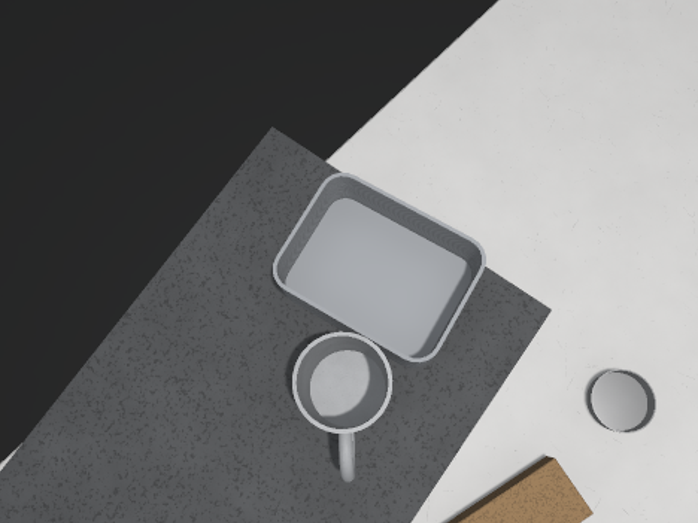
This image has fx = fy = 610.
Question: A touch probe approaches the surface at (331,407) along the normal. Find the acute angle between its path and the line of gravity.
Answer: 0 deg

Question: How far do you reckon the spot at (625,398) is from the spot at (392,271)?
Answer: 223 mm

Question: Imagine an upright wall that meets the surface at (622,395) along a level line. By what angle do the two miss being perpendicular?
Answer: 0 deg

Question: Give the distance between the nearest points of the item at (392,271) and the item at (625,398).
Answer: 126 mm

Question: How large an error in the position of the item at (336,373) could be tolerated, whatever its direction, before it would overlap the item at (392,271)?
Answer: 5 mm

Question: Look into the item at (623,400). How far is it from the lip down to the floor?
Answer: 12 mm

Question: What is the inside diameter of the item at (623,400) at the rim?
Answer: 50 mm

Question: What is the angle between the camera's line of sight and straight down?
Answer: 14 deg

